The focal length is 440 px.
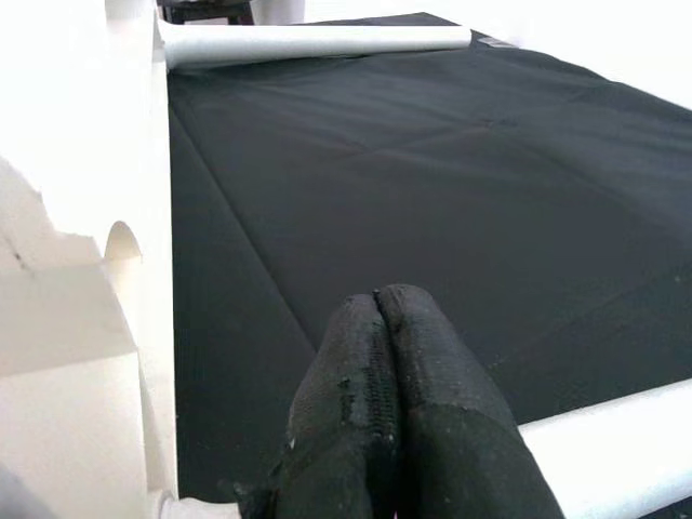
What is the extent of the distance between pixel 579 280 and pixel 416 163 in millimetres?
218

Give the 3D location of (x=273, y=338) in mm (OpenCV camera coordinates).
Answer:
(-48, 51, 276)

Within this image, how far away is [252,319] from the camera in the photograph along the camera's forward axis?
289 mm

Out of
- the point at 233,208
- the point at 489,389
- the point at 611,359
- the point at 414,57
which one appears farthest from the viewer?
the point at 414,57

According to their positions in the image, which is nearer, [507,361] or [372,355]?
[372,355]

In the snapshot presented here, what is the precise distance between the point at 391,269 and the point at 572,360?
0.140 metres

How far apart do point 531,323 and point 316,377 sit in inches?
10.52

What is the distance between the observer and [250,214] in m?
0.390

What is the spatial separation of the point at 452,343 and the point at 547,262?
320 mm

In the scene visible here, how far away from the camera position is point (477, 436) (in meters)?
0.058

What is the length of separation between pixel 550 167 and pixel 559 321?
25.4 cm

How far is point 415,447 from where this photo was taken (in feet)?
0.197

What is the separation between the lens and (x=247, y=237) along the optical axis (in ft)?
1.190

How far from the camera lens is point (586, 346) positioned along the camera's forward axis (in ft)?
0.932

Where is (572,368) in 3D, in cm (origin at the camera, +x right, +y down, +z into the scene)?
(13.8, 6.8, 27.2)

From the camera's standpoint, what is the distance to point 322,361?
72mm

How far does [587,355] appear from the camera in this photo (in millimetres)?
279

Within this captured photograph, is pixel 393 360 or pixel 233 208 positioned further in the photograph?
pixel 233 208

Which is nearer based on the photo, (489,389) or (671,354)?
(489,389)

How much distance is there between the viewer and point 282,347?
0.271 metres

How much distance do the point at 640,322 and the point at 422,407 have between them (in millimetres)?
304

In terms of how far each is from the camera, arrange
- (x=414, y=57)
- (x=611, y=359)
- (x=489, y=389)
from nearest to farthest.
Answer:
(x=489, y=389) < (x=611, y=359) < (x=414, y=57)

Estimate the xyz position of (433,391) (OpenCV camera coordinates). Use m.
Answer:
(0.012, 0.019, 0.063)
